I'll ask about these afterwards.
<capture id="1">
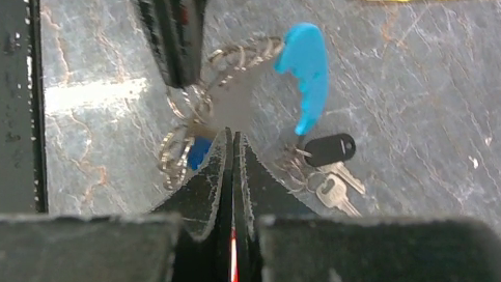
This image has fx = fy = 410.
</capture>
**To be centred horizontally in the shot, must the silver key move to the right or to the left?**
Left.

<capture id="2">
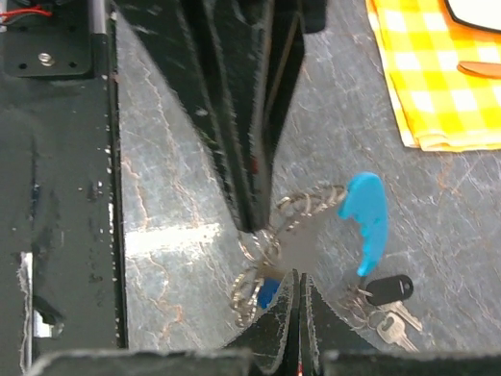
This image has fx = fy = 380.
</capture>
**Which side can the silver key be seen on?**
Right.

